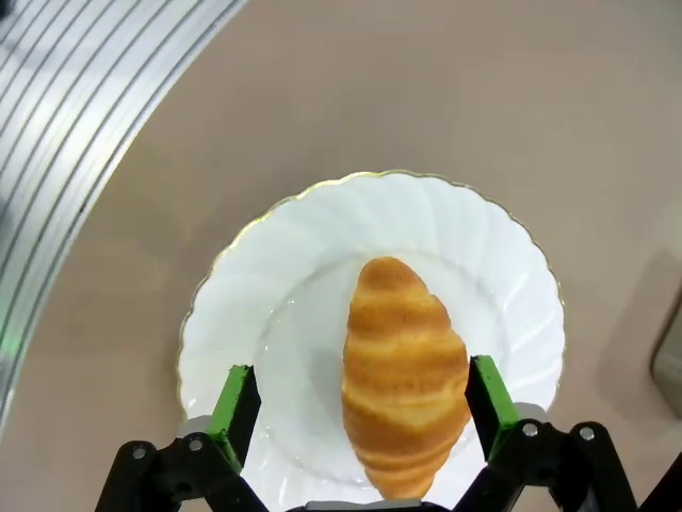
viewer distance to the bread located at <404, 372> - 0.161 m
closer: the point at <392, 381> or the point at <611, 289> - The point at <392, 381>
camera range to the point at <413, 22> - 0.184 m
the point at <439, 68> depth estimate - 0.189 m
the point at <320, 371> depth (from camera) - 0.196 m
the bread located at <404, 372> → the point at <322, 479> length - 0.096 m
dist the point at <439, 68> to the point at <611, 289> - 0.187 m
